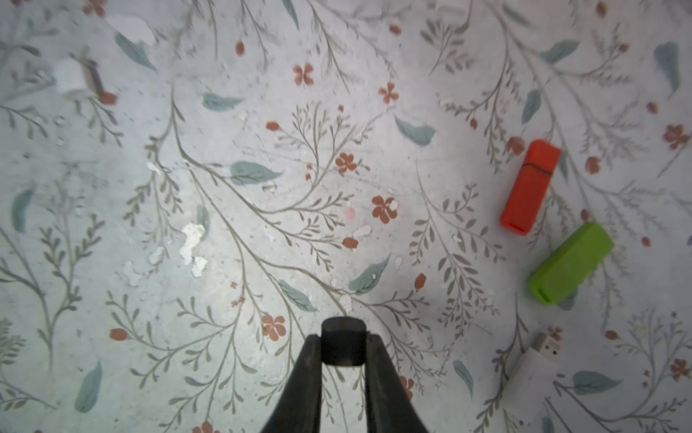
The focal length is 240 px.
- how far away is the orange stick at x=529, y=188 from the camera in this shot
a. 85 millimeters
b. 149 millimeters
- b.
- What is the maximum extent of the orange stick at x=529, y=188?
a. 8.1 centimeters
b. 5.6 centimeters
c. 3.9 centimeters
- b.
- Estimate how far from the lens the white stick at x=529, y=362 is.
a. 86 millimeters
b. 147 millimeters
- b.
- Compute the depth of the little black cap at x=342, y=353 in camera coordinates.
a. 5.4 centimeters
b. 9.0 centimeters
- b.
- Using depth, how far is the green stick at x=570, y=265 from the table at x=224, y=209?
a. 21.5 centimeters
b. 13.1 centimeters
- a.
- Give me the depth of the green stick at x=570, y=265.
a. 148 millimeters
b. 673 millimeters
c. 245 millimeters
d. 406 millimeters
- a.
